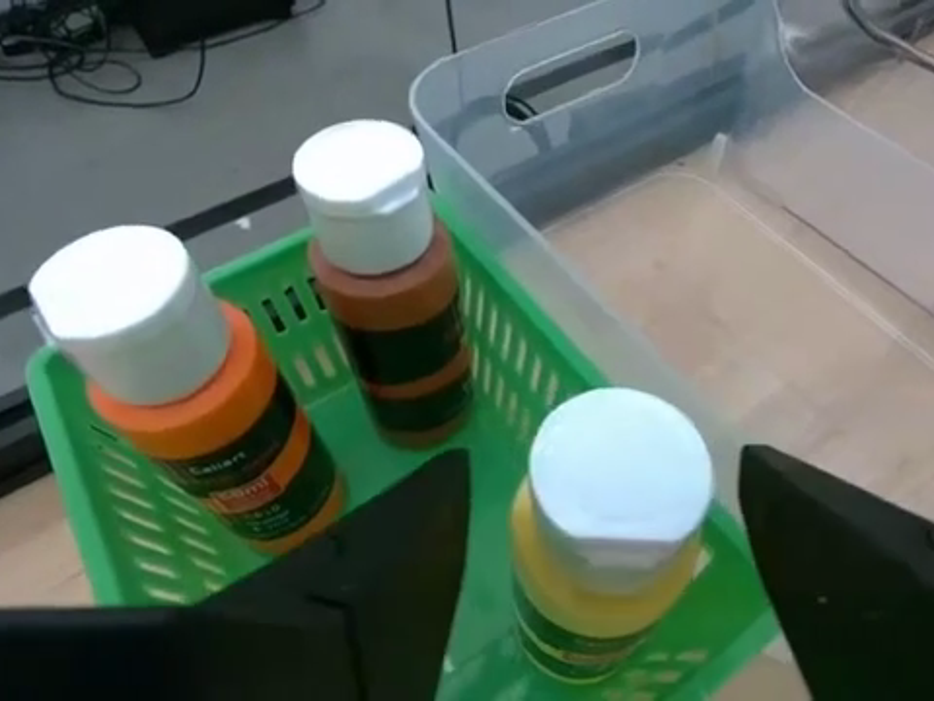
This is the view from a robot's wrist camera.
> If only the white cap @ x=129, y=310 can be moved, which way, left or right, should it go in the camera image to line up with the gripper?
right
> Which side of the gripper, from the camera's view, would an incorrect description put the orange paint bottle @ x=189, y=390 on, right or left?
right
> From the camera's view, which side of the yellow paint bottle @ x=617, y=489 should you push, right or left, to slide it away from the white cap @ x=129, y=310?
left
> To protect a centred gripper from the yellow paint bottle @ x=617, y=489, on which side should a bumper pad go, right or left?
right
